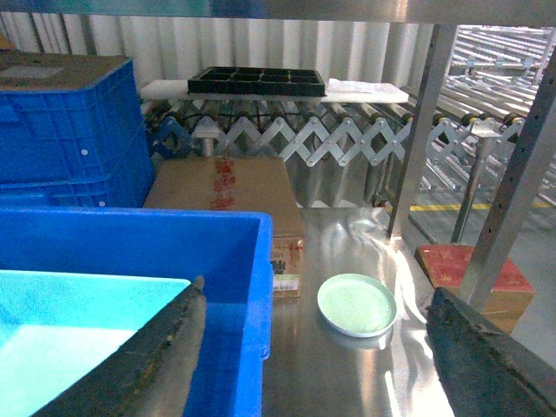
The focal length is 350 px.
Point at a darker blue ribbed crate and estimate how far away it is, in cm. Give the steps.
Location: (70, 135)
Edges: (60, 90), (76, 178)
Size in pixels = √((76 − 60)² + (178 − 90)²) = 89 px
Real size ≈ 15.4 cm
Distance = focal length × real size / size in pixels = 350 × 15.4 / 89 = 60.6 cm
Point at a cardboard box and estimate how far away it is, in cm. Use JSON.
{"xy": [246, 184], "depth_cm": 96.3}
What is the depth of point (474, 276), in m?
0.662
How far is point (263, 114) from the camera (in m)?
1.144
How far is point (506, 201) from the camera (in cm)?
58.0
